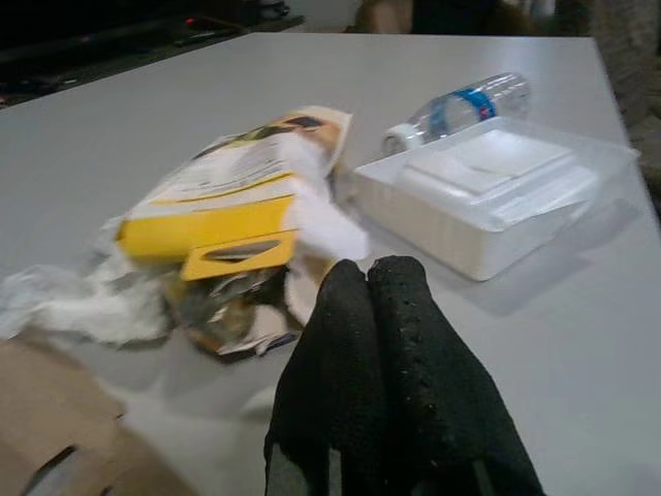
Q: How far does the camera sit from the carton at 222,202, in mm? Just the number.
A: 182
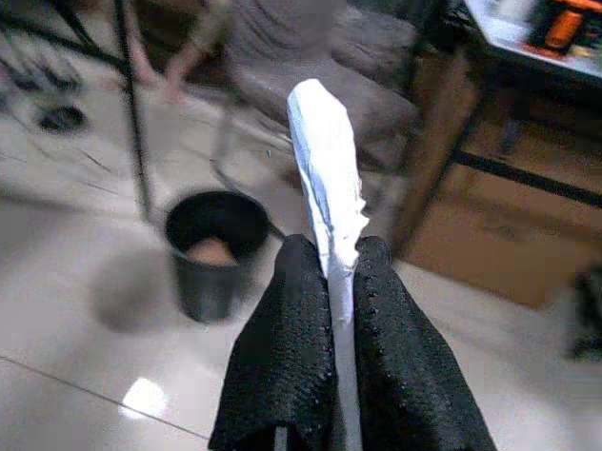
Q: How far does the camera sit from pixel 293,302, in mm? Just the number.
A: 66
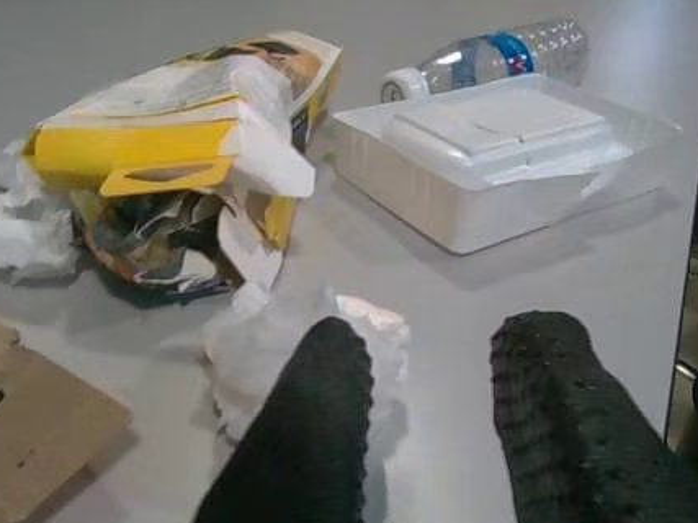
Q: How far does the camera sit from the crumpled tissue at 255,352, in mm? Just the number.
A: 175
